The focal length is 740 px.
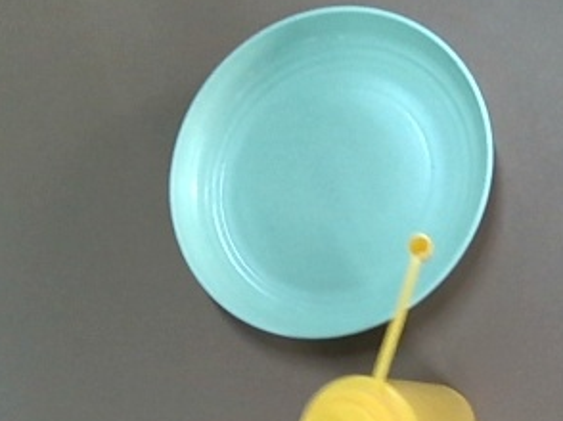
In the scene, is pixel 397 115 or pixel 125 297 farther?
pixel 125 297

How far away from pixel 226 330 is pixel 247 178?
95 mm

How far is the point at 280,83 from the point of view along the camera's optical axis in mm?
479

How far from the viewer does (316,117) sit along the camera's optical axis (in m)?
0.467

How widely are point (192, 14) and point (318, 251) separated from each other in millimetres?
197

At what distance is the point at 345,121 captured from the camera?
45.9 centimetres

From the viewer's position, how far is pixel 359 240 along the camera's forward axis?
435 millimetres

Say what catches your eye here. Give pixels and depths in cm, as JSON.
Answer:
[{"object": "mint green plate", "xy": [330, 169], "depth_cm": 45.6}]

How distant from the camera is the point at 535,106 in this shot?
1.376 feet

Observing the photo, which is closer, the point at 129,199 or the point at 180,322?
the point at 180,322

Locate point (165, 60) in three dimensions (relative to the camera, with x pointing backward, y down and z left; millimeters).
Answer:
(-533, -100, 76)

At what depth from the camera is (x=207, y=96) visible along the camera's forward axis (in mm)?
481

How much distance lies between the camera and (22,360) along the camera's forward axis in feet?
1.701

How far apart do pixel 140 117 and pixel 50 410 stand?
203 mm

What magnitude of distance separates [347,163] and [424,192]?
0.171 ft

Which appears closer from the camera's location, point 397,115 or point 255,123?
point 397,115

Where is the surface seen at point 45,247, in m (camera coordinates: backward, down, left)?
(-0.535, 0.027, 0.159)

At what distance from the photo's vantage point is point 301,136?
0.469 metres
